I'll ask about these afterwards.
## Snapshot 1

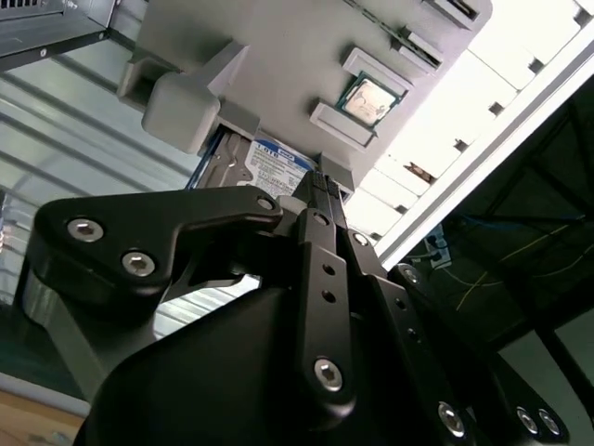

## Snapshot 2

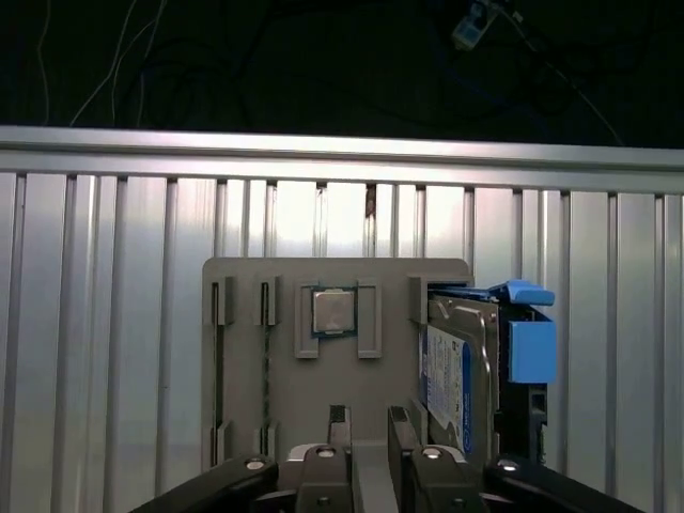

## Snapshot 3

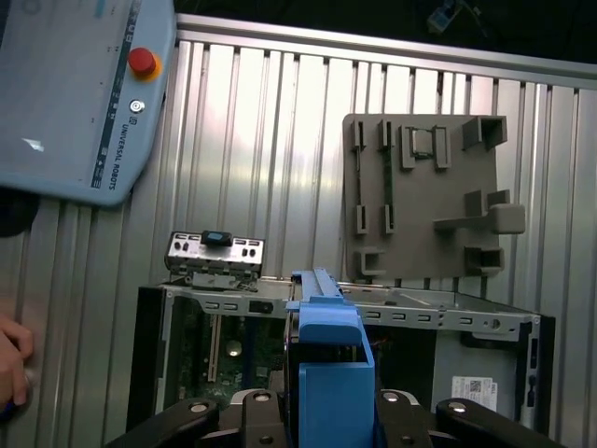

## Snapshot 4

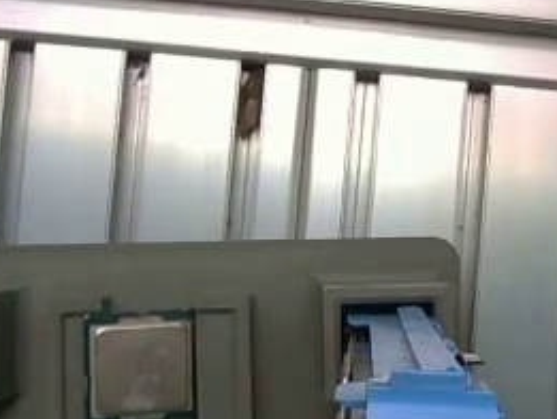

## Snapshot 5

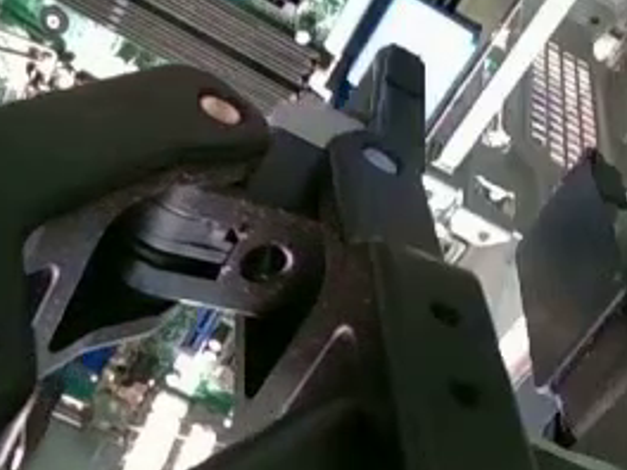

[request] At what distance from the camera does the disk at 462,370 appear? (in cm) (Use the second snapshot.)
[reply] 22.4
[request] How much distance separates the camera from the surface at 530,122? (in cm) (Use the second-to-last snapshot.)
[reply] 29.4
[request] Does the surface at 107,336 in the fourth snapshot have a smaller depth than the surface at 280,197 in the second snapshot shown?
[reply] Yep.
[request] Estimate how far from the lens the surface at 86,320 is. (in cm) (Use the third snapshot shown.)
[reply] 46.2
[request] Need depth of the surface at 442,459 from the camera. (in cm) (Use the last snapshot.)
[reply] 7.3
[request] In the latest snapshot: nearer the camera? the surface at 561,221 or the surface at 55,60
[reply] surface at 561,221
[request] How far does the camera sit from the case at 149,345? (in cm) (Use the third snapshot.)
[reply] 29.8
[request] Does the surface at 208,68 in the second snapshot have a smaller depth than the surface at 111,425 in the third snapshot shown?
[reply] Nope.
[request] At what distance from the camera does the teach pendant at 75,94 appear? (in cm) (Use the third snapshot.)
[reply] 44.0
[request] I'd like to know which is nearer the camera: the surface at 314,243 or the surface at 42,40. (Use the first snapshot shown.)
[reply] surface at 314,243
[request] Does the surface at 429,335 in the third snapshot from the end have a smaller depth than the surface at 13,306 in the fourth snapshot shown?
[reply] Nope.
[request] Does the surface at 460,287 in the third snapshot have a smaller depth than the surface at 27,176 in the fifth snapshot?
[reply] Nope.
